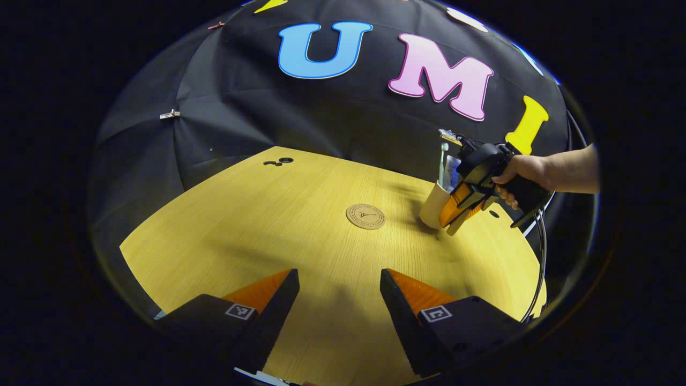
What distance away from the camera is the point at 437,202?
0.330 metres

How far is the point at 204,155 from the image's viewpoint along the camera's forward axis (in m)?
0.527

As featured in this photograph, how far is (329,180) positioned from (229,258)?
1.189ft

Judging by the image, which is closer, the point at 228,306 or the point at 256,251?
the point at 228,306

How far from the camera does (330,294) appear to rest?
0.655 ft

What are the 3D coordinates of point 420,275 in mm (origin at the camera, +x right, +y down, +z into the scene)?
(135, 153, 244)

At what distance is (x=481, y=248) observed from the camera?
12.10 inches

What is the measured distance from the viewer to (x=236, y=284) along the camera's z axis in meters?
0.177

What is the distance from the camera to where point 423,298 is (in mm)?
91

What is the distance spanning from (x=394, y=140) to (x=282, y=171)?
407 mm

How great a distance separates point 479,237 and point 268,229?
51.9cm

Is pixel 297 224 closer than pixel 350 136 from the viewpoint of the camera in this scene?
Yes

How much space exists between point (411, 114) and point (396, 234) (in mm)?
442

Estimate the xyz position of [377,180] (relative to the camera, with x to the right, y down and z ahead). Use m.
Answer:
(0.115, -0.059, 0.561)

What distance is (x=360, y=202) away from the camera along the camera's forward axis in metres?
0.428

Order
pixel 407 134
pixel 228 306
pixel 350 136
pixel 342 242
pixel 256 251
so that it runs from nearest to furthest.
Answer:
pixel 228 306 < pixel 256 251 < pixel 342 242 < pixel 407 134 < pixel 350 136

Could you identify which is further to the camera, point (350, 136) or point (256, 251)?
point (350, 136)

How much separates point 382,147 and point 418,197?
0.807ft

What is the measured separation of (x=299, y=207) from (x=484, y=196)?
0.381 meters

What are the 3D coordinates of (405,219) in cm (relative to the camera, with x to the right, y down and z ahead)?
(15.3, 6.2, 39.4)

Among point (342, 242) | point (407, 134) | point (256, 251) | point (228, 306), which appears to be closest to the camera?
point (228, 306)

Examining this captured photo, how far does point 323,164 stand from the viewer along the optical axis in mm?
608

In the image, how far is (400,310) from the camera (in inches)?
3.34
